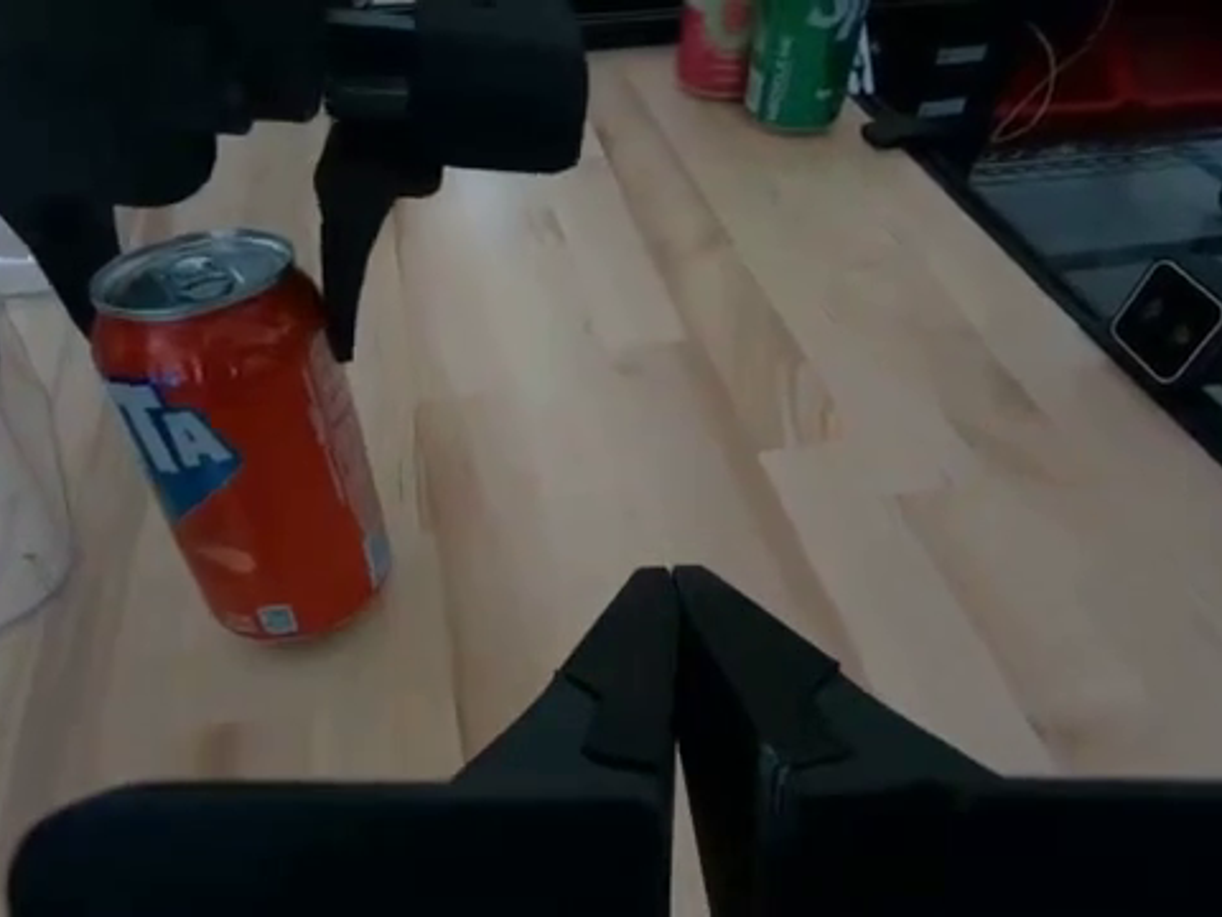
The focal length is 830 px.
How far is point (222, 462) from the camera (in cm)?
22.8
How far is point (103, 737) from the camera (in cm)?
26.5
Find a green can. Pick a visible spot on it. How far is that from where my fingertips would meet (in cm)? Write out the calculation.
Where the fingertips would meet: pixel (660, 610), depth ≈ 11.0 cm
Green can: pixel (790, 52), depth ≈ 51.4 cm
Forward = object depth - fingertip depth = 51.4 - 11.0 = 40.4 cm
Right of the fingertips ≈ 12.0 cm
Down from the fingertips ≈ -27.9 cm
Straight-line distance = √(forward² + right² + down²) = √(40.4² + 12.0² + (-27.9)²) = 50.5 cm
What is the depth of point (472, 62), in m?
0.183
